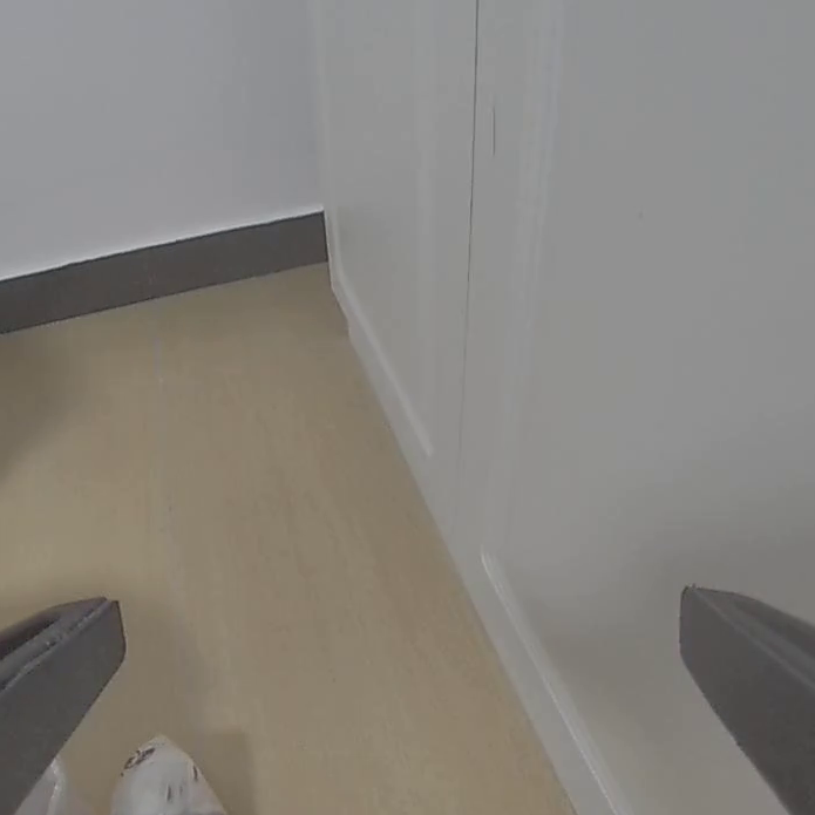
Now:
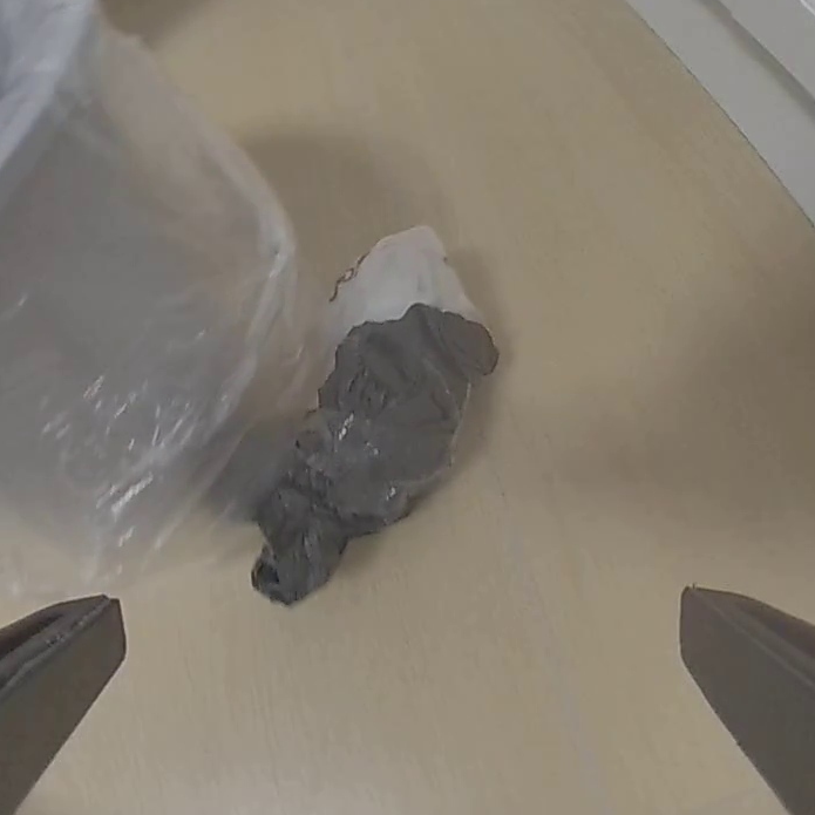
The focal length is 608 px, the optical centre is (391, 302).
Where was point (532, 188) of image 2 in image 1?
[291, 672]
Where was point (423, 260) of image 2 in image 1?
[177, 773]
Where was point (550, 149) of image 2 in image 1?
[311, 632]
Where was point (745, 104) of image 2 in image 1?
[474, 598]
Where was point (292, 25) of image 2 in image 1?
[126, 463]
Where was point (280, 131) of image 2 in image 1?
[101, 586]
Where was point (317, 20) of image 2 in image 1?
[146, 461]
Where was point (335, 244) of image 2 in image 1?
[132, 710]
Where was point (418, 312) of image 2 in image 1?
out of view
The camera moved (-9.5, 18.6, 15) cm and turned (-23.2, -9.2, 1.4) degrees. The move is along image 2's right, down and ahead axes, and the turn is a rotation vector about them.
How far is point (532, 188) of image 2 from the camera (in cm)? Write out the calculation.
In image 1: (291, 672)
Lens distortion: too large to triangulate
Estimated depth ≈ 41.6 cm
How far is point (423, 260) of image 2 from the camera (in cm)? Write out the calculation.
In image 1: (177, 773)
Lens distortion: too large to triangulate
Estimated depth ≈ 30.3 cm
